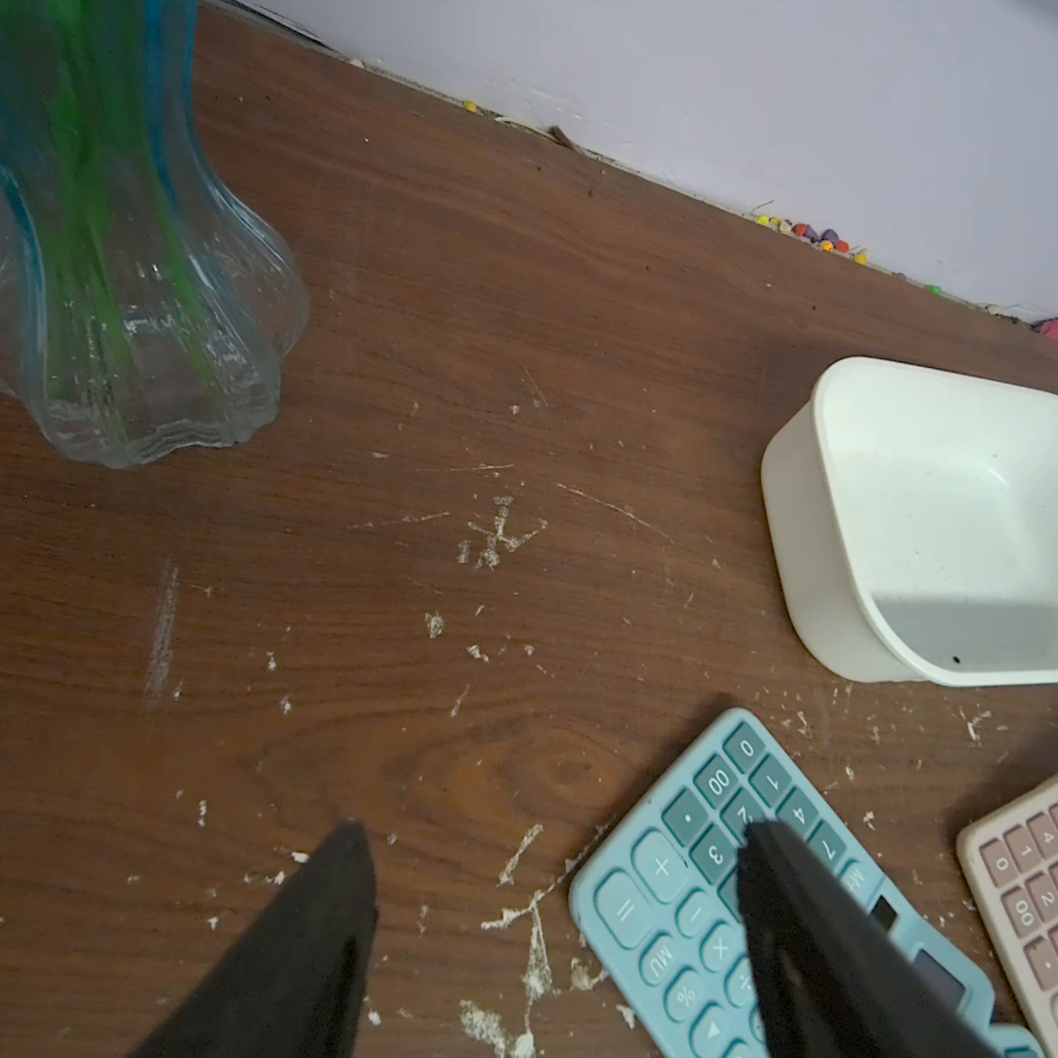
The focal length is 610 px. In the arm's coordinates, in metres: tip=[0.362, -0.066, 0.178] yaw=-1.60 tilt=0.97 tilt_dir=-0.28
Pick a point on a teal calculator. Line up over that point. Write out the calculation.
Teal calculator: pixel (655, 886)
Going straight down, the gripper lands at: (404, 840)
Error right in the image ~ 0.097 m
Error up in the image ~ -0.016 m
Image right, in the arm's axes = (cos(yaw), sin(yaw)) = (cos(-1.60), sin(-1.60)) = (-0.029, -1.000)
Image up, in the arm's axes = (-sin(yaw), cos(yaw)) = (1.000, -0.029)
Move = error right * image right + error up * image up = 0.097 * (-0.029, -1.000) + (-0.016) * (1.000, -0.029) = (-0.019, -0.097) m
Target = tip + move = (0.362, -0.066) + (-0.019, -0.097) = (0.343, -0.163) m
Length of the move = sqrt((-0.019)**2 + (-0.097)**2) = 0.099 m
Lined up before the move (within 0.02 m)? 0.099 >= 0.02, so no
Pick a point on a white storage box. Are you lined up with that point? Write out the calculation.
White storage box: pixel (969, 552)
Going straight down, the gripper lands at: (404, 840)
Error right in the image ~ 0.335 m
Error up in the image ~ 0.149 m
Image right, in the arm's axes = (cos(yaw), sin(yaw)) = (cos(-1.60), sin(-1.60)) = (-0.029, -1.000)
Image up, in the arm's axes = (-sin(yaw), cos(yaw)) = (1.000, -0.029)
Move = error right * image right + error up * image up = 0.335 * (-0.029, -1.000) + 0.149 * (1.000, -0.029) = (0.139, -0.339) m
Target = tip + move = (0.362, -0.066) + (0.139, -0.339) = (0.501, -0.405) m
Length of the move = sqrt(0.139**2 + (-0.339)**2) = 0.366 m
Lined up (within 0.02 m)? 0.366 >= 0.02, so no
